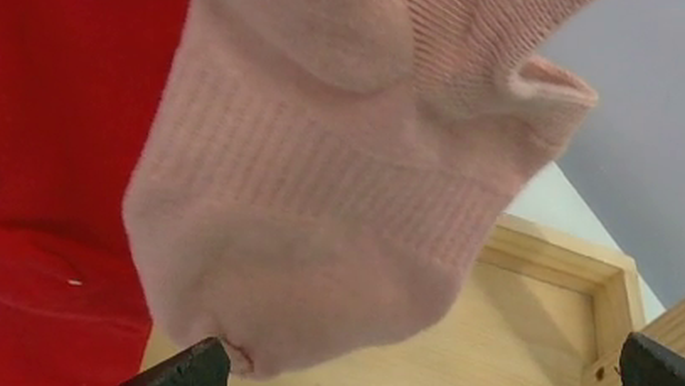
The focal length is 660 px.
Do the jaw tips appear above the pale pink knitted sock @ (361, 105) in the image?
No.
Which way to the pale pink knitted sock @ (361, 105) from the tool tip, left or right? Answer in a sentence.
The lateral correction needed for the pale pink knitted sock @ (361, 105) is to the left.
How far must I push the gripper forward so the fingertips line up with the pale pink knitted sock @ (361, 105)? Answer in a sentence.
The fingertips would draw even with the pale pink knitted sock @ (361, 105) after a forward move of 0.7 inches.
